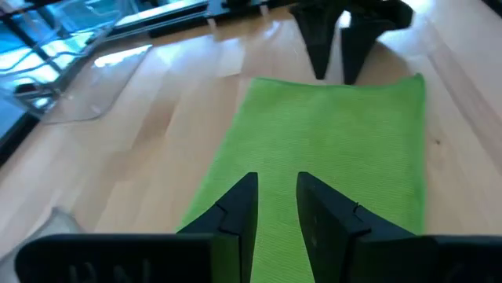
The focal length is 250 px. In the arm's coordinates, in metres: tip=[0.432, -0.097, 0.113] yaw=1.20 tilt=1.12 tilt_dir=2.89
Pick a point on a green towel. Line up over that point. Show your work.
Green towel: at (339, 132)
Going straight down, the gripper lands at: (303, 273)
Offset right in the image ≈ 0.055 m
Offset up in the image ≈ 0.131 m
Image right, in the arm's axes = (cos(yaw), sin(yaw)) = (cos(1.20), sin(1.20)) = (0.362, 0.932)
Image up, in the arm's axes = (-sin(yaw), cos(yaw)) = (-0.932, 0.362)
Move = offset right × image right + offset up × image up = 0.055 × (0.362, 0.932) + 0.131 × (-0.932, 0.362) = (-0.102, 0.099) m
New position = tip + move = (0.432, -0.097) + (-0.102, 0.099) = (0.330, 0.002) m
Length of the move = √((-0.102)² + 0.099²) = 0.142 m
Already lined up (within 0.02 m)? 0.142 ≥ 0.02, so no
